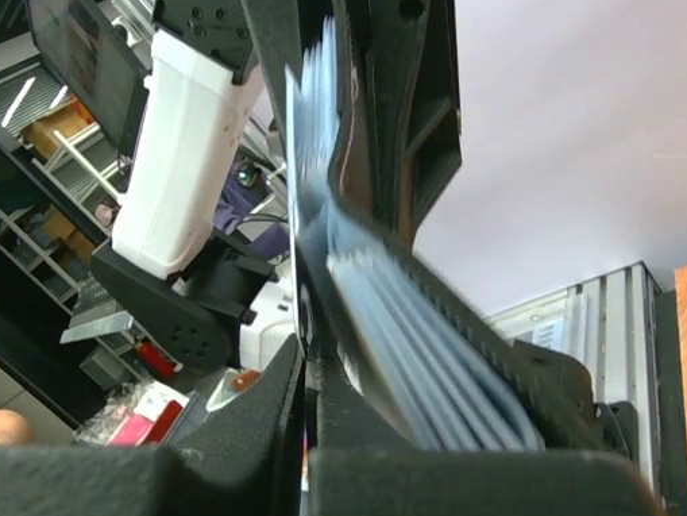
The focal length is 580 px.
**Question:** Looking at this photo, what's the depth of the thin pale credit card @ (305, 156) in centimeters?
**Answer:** roughly 13 centimeters

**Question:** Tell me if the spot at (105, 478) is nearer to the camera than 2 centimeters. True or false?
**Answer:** false

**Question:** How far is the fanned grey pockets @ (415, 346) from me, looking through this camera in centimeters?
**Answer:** roughly 10 centimeters

